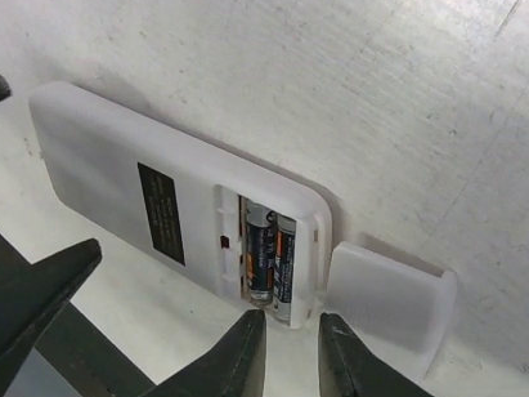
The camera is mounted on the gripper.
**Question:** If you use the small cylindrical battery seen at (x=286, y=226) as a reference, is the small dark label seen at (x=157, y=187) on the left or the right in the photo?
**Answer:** Left

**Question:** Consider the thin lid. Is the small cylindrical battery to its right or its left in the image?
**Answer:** Left

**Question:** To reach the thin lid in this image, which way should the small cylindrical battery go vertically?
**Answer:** Down

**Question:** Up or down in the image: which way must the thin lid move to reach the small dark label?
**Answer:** Up

